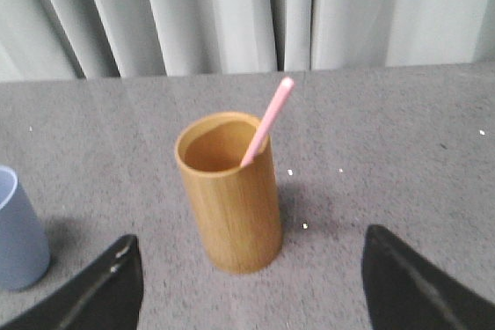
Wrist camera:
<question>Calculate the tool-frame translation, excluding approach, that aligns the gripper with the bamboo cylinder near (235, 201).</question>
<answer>1.5 centimetres left; 9.2 centimetres down</answer>
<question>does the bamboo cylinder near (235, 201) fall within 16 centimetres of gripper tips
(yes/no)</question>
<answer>no</answer>
